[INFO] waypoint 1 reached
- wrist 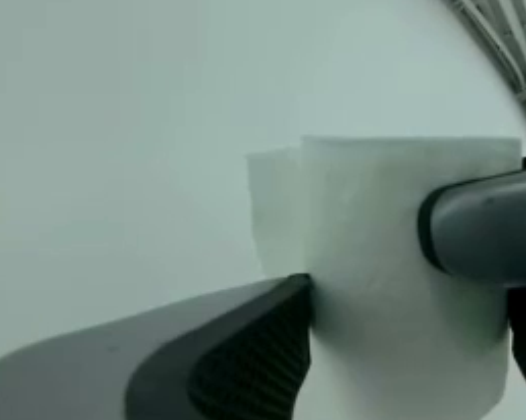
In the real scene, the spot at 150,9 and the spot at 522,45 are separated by 279.6 centimetres, point to point.
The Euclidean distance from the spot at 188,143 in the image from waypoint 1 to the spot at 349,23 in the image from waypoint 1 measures 41.2 centimetres.
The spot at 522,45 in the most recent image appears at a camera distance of 162.9 centimetres.
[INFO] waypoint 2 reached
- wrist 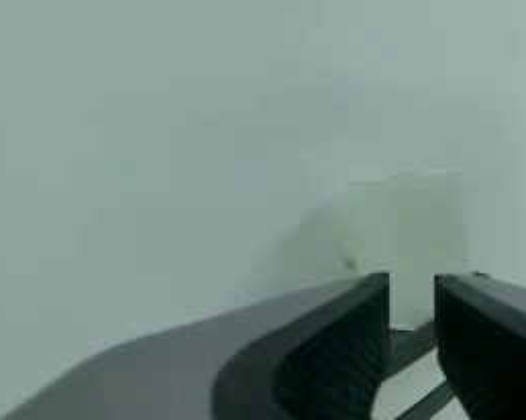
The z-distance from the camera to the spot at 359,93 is 28.5 centimetres.
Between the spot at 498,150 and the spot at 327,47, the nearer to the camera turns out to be the spot at 327,47.
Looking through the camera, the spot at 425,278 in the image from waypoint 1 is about 9.0 centimetres away.
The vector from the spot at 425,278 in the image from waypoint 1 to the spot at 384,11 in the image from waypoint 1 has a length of 76.3 centimetres.
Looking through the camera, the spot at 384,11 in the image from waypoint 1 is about 61.3 centimetres away.
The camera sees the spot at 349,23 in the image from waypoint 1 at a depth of 48.0 centimetres.
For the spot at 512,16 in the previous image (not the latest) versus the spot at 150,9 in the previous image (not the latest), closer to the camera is the spot at 150,9 in the previous image (not the latest).
